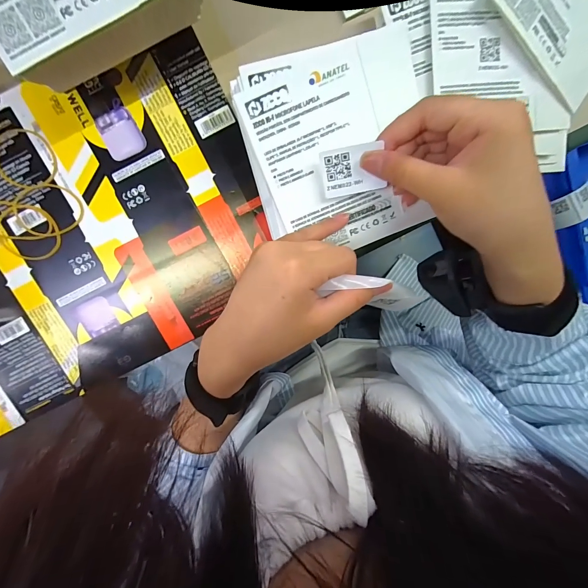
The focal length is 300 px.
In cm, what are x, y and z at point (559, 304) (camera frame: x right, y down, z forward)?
(16.7, 0.7, 18.9)

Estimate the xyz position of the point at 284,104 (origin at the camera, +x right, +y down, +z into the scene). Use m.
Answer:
(-0.006, -0.119, 0.188)

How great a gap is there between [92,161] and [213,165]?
0.098 meters

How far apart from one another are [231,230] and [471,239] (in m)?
0.180

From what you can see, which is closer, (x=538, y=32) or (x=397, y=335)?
(x=538, y=32)

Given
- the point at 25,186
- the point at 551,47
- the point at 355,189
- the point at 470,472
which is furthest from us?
the point at 25,186

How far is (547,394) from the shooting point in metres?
0.225

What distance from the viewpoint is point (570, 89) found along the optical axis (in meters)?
0.224

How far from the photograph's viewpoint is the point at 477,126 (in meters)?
0.147

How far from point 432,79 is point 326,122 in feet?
0.311

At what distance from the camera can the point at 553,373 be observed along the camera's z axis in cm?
23.1

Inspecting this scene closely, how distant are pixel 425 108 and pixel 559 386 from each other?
0.733 feet

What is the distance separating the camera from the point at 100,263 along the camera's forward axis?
0.845 ft

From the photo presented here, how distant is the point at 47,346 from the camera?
0.267 metres

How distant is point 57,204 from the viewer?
248 millimetres

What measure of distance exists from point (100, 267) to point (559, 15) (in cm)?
40.2

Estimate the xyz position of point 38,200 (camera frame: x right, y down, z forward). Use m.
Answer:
(-0.211, -0.078, 0.248)

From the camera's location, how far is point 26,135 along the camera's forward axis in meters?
0.239

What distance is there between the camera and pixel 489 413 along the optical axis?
21.0cm

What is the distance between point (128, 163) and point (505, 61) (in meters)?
0.299

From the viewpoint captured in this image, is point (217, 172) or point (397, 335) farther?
point (397, 335)

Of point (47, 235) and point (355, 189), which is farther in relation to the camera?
point (47, 235)

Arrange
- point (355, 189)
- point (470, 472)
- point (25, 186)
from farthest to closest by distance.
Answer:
point (25, 186) → point (355, 189) → point (470, 472)
